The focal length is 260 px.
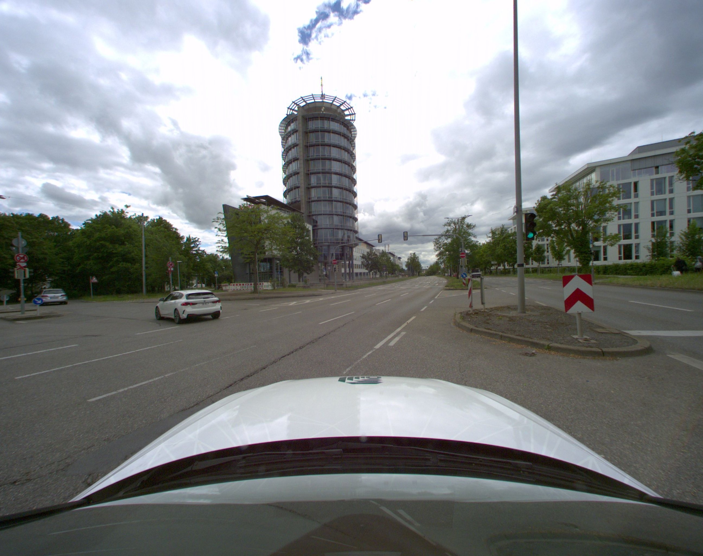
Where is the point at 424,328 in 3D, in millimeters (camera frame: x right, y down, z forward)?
(2022, 1517, 7793)

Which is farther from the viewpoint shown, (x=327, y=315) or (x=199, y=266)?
(x=199, y=266)

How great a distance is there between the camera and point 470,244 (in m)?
34.6

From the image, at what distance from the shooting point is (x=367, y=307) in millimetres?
13834

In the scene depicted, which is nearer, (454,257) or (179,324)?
(179,324)

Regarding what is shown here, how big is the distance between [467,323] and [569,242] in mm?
30628

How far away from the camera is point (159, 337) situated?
8612mm

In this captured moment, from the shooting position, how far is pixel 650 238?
44.4 metres

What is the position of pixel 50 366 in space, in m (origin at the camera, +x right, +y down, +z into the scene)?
(-6.90, 2.01, 5.93)

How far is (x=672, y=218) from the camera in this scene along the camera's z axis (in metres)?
43.1

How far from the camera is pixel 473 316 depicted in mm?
8557

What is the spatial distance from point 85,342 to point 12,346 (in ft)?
7.46

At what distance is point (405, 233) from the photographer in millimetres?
29460

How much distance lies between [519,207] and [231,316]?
13491 millimetres

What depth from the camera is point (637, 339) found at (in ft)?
16.3

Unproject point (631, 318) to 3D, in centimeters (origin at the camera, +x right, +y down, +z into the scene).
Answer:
(779, 117, 745)

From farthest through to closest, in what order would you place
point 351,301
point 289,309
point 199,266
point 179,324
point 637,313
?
1. point 199,266
2. point 351,301
3. point 289,309
4. point 179,324
5. point 637,313

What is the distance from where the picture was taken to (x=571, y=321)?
696 centimetres

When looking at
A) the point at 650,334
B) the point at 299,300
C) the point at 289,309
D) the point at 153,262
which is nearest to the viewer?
the point at 650,334

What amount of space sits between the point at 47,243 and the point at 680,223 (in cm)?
9913

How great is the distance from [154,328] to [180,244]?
3813 cm

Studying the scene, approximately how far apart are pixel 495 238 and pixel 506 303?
68.4m

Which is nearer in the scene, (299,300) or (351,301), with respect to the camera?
(351,301)
